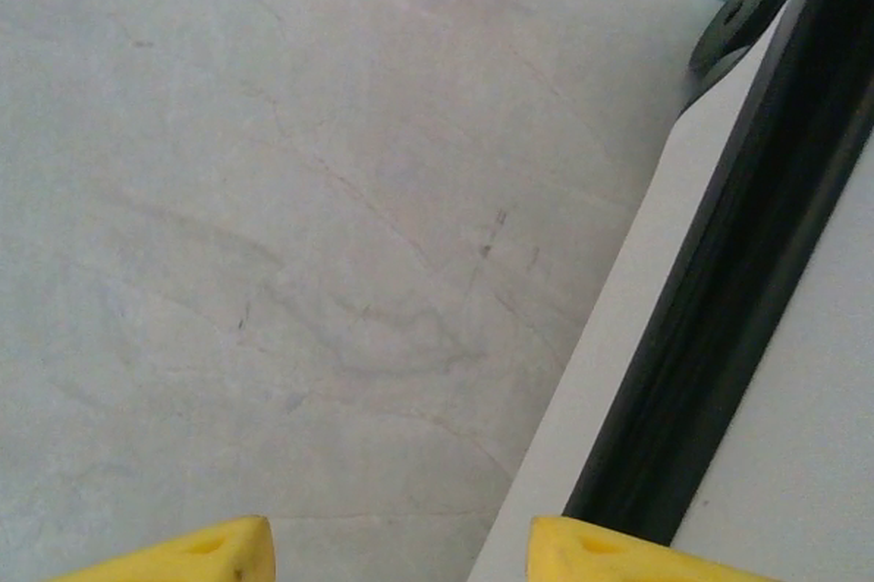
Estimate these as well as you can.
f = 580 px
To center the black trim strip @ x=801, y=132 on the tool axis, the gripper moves 11.6 cm right and 5.2 cm up.
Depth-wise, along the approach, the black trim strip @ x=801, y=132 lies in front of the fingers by 10.4 cm.
